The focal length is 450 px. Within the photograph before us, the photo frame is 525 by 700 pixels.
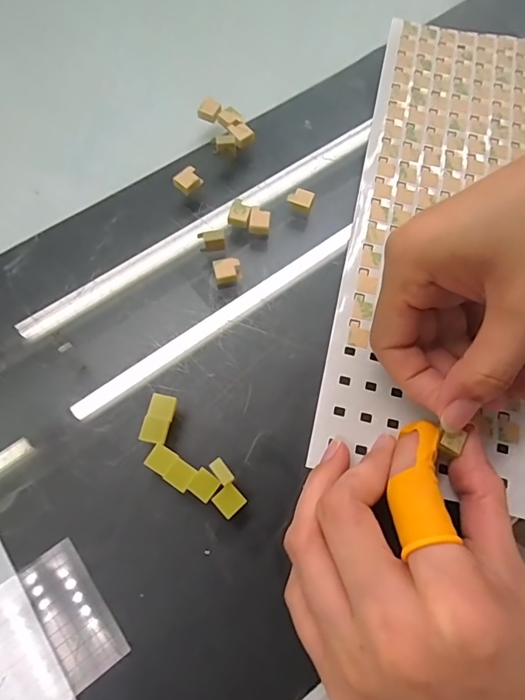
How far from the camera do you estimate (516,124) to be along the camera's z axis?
262mm

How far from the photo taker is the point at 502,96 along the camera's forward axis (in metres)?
0.268

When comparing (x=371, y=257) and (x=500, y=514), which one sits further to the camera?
(x=371, y=257)

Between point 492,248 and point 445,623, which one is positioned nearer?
point 445,623

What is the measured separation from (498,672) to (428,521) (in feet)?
0.138

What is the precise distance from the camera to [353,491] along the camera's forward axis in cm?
15.6

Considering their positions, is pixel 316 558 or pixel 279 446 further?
pixel 279 446

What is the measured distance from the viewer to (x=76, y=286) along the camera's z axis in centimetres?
94.4

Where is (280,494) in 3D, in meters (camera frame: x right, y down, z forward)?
(0.008, 0.061, 0.191)

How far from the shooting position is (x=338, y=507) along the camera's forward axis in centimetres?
15.3

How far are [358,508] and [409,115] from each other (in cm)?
22.6

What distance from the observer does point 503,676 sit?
12.8 cm

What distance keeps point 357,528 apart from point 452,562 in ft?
0.097

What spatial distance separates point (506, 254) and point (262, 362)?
106mm

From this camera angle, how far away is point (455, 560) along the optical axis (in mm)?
138

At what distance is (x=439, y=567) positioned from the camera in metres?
0.136

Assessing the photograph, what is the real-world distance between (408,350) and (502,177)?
0.070 metres

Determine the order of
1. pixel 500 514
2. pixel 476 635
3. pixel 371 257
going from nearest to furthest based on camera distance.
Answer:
pixel 476 635 → pixel 500 514 → pixel 371 257

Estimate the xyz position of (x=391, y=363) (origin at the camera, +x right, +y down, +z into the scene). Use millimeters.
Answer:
(53, 6, 185)

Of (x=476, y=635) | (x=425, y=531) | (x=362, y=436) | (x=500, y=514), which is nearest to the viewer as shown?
(x=476, y=635)

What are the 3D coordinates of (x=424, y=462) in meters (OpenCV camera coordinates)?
(0.059, 0.041, 0.164)

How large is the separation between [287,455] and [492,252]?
0.369 feet

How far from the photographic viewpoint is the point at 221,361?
206mm
